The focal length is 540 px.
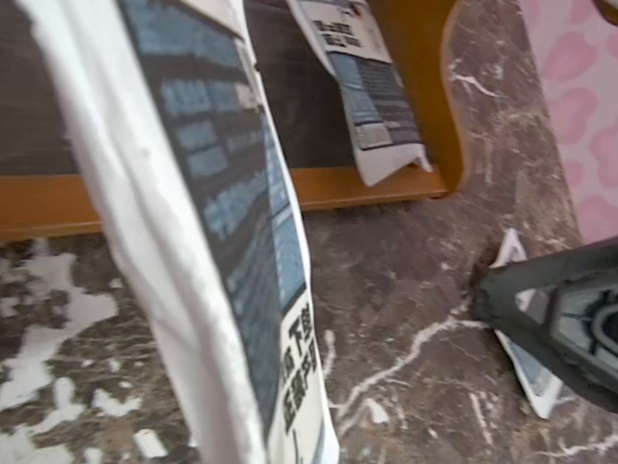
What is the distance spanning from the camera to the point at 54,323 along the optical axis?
7.94 inches

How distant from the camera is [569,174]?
721 mm

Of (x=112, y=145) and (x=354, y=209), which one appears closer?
(x=112, y=145)

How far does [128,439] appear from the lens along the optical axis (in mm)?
207

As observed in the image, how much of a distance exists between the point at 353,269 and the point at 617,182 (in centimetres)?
49.5

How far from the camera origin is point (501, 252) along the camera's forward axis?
1.553ft

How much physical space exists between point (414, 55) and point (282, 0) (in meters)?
0.103

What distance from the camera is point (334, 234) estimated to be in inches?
13.12

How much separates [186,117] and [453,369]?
1.150 ft

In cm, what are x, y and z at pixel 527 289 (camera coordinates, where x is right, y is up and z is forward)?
(6.8, -1.8, 17.4)

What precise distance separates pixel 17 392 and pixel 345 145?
9.60 inches

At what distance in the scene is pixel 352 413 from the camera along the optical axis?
0.300m

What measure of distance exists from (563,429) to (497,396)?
0.367 ft

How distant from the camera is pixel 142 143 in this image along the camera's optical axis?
58mm

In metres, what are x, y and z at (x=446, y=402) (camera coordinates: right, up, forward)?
(0.092, -0.110, 0.365)

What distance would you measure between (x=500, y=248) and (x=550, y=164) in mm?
177

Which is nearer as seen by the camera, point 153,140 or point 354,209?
point 153,140

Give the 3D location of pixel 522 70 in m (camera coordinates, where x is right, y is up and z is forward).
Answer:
(0.223, 0.155, 0.623)

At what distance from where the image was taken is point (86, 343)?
20.8 centimetres

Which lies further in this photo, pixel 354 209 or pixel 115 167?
pixel 354 209

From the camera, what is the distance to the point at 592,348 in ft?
0.545
